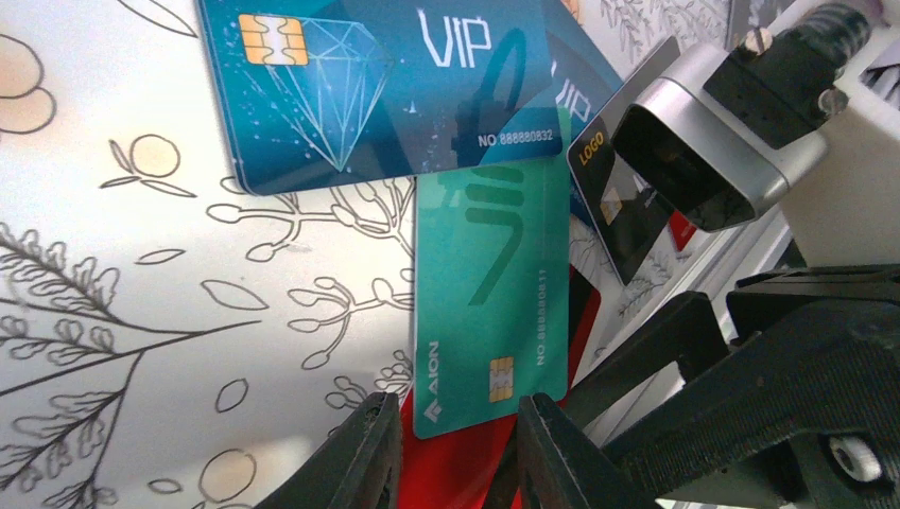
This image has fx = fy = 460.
Operator: Judging sizes from this photo as if everything were the same distance away, would you overestimate or underestimate the size of the blue VIP card near 393,85 relative to the black card near 626,202?
Robot: Overestimate.
Operator: From the camera's view, which side of the black card near 626,202 should you push, left or right, to slide it away from the blue VIP card near 393,85?
Robot: Left.
Operator: After a left-right flip of the image, is the black card near 626,202 to the right or left of the blue VIP card near 393,85?
Robot: Left.
Operator: To bring the camera into contact with one of the black card near 626,202 or the blue VIP card near 393,85, which needs less travel?
Robot: The blue VIP card.
